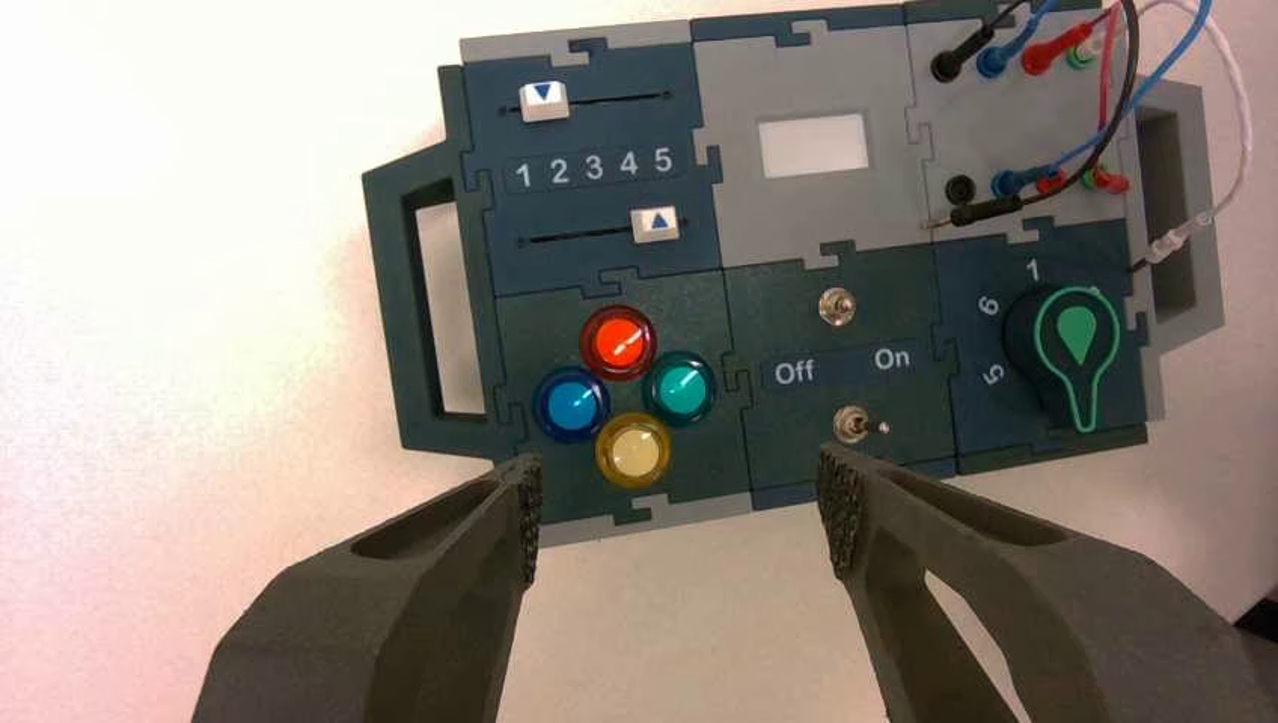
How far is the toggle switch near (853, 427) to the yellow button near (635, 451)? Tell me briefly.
roughly 102 mm
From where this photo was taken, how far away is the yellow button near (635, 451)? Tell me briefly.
The camera is 267 mm from the yellow button near (635, 451).
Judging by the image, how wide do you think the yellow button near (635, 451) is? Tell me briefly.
31 mm wide.
